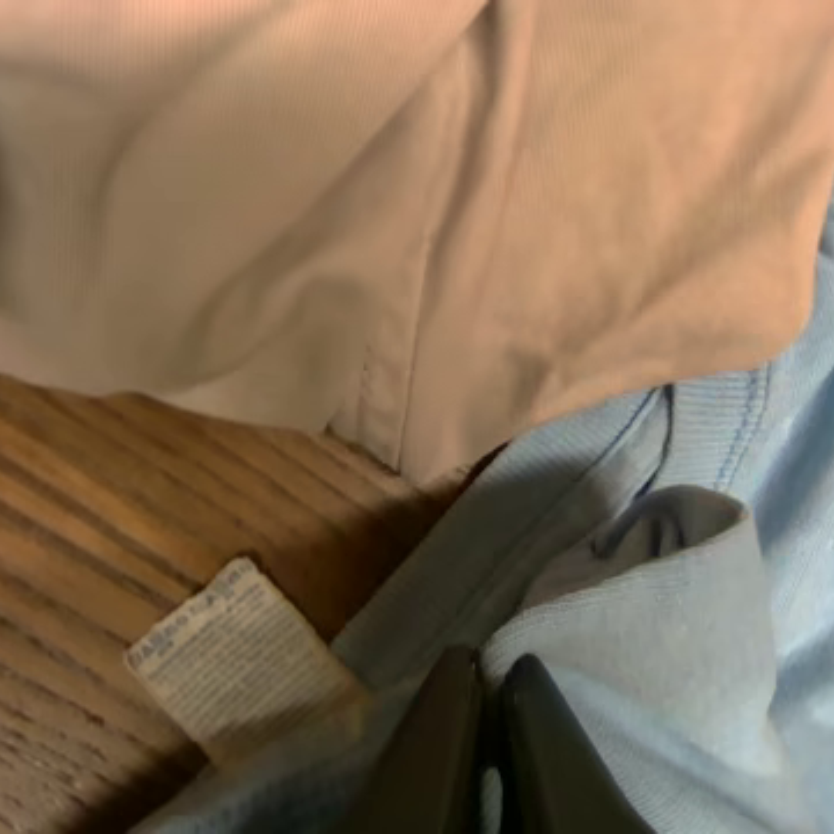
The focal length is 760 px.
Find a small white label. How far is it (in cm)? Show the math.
Pixel: (228, 656)
Edge pixels: (174, 722), (302, 614)
Size in pixels = √((302 − 174)² + (722 − 614)²) = 167 px
Actual size ≈ 2.8 cm
Distance from the camera = focal length × actual size ÷ size in pixels = 760 × 2.8 ÷ 167 = 12.7 cm
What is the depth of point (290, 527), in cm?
13.5
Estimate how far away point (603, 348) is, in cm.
12.7
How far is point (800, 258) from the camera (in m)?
0.127
